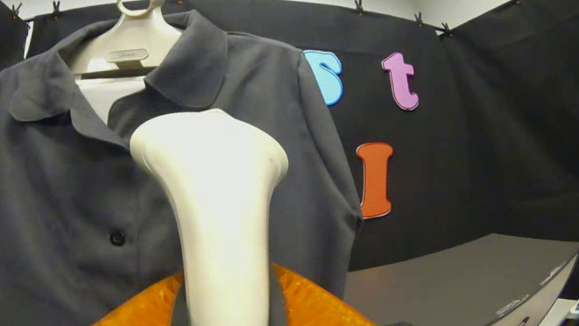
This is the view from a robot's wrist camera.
Where along the depth axis is the dark button at (118, 237), counting from the camera (m)?
around 0.218 metres
In three-dimensional space, how far apart are the dark grey short-sleeved shirt at (57, 201) and the dark button at (118, 237) (m)?
around 0.075 metres
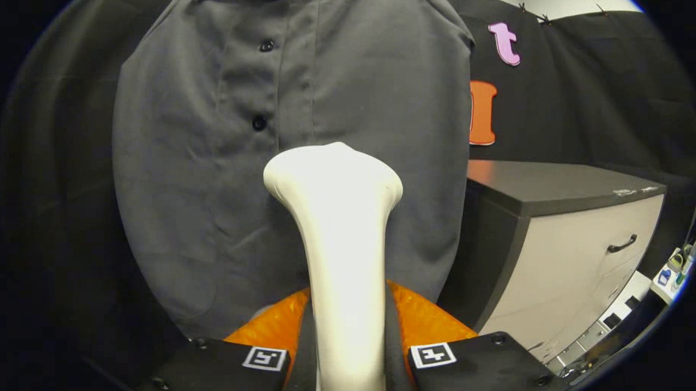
Where along the depth axis is the cream garment steamer at (338, 236), counting from the camera (m)?
around 0.125 metres
In three-dimensional space, how far apart are the dark grey shirt at (292, 130) and the cream garment steamer at (338, 236) (m)?
around 0.154 metres
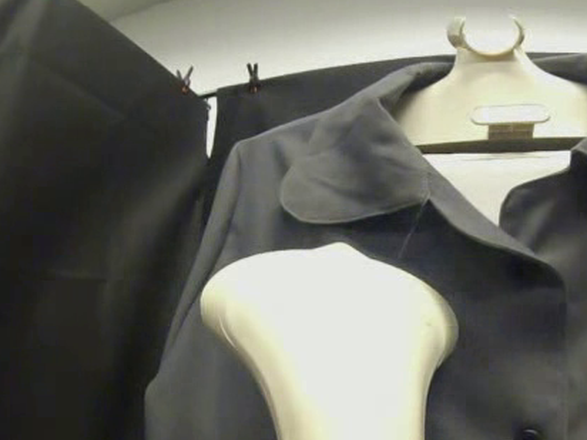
Where along the depth axis is the point at (104, 153), counting from the camera (m)?
around 0.928 metres
In three-dimensional space, how far apart are the point at (539, 231) and the point at (275, 225) (m)?
around 0.153 metres
